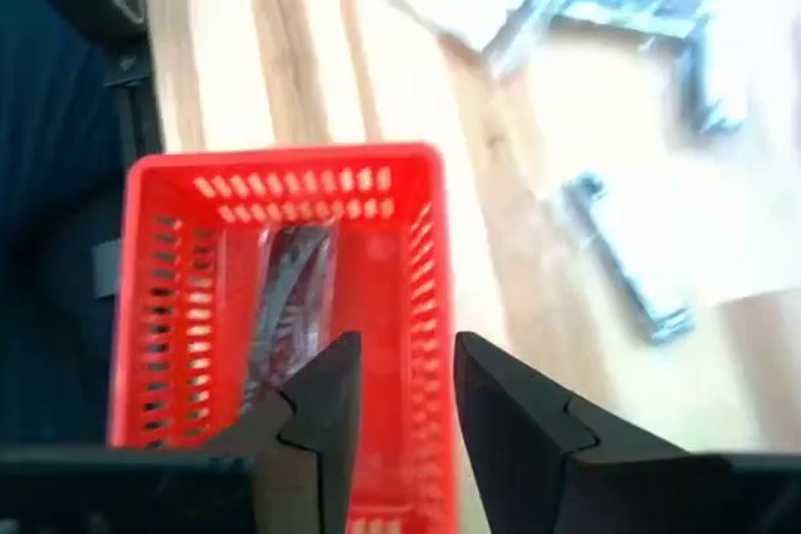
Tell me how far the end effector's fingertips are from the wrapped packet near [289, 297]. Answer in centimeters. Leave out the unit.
11.1

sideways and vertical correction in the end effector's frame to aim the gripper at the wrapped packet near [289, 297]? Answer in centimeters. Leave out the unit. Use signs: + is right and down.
(-4.3, 3.0)

